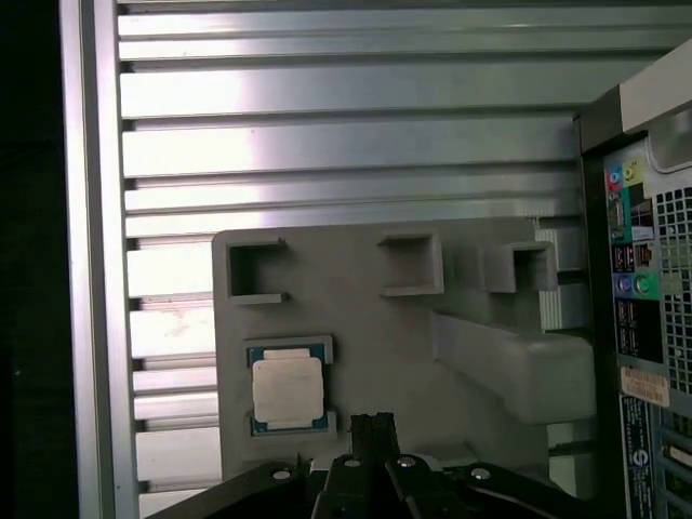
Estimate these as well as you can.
- Say which is nearer to the lens: point (45, 321) or the tray @ (380, 314).
- the tray @ (380, 314)
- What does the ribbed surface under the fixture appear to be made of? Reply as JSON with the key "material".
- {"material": "metal"}
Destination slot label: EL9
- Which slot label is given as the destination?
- The destination slot label is EL9.
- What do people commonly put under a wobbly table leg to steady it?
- A folded piece of paper or card
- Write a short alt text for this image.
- A dark gripper hovers near a computer processor held in a grey fixture beside a computer case.
- What's the camera depth reading for the cpu @ (287, 389)? Round it.
- 0.26 m
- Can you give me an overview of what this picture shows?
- A grey moulded fixture with several raised holders sits on a ribbed, shiny metal surface, and one holder contains a square computer chip. On the right is part of a computer case with coloured ports and a perforated panel. The dark gripper of the robot or hand-held tool reaches in from the bottom edge.
